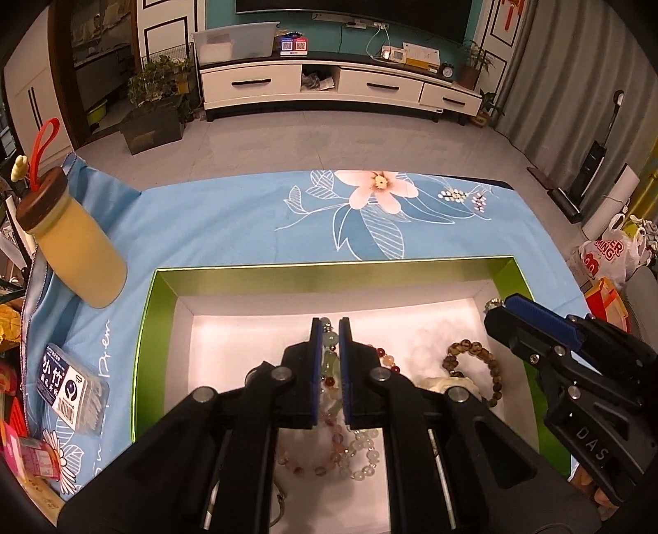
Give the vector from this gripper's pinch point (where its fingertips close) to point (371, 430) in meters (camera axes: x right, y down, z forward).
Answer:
(0.032, 0.089, 0.022)

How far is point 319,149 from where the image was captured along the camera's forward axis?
1.177 m

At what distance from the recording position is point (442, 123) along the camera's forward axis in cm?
166.0

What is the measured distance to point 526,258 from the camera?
0.276m

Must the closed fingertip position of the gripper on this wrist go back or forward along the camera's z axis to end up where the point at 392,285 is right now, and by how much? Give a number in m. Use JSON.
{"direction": "forward", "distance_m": 0.048}

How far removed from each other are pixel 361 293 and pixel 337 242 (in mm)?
86

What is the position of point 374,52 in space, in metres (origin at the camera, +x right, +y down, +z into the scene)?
(0.322, -1.496, 1.340)

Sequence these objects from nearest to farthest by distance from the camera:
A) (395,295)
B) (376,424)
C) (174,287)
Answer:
(376,424)
(174,287)
(395,295)

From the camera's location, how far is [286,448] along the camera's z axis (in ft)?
0.460

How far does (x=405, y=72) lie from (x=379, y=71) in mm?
182

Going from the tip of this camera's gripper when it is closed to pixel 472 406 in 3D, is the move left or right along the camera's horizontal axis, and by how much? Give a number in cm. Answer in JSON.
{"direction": "right", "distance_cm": 4.3}

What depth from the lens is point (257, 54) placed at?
104.4 centimetres

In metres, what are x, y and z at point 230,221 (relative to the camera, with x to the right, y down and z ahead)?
(-0.106, -0.043, 0.256)

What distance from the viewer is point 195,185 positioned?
0.278 m

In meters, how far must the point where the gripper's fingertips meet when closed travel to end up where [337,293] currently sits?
0.049

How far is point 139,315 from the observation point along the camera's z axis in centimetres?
18.2

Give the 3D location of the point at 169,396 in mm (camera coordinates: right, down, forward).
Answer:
(-106, 90, 125)

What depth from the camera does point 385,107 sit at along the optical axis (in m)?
1.512

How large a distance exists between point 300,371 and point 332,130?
1.453 metres

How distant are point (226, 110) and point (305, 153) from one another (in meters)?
0.704

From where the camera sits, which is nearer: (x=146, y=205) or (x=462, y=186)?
(x=146, y=205)

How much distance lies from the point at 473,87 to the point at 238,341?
7.901ft

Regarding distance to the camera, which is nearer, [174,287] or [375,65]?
[174,287]

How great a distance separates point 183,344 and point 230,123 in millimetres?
1520

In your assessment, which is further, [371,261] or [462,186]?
[462,186]

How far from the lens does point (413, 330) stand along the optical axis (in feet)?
0.671

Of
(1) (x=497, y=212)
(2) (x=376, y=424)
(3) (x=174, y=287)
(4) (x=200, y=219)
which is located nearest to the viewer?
(2) (x=376, y=424)
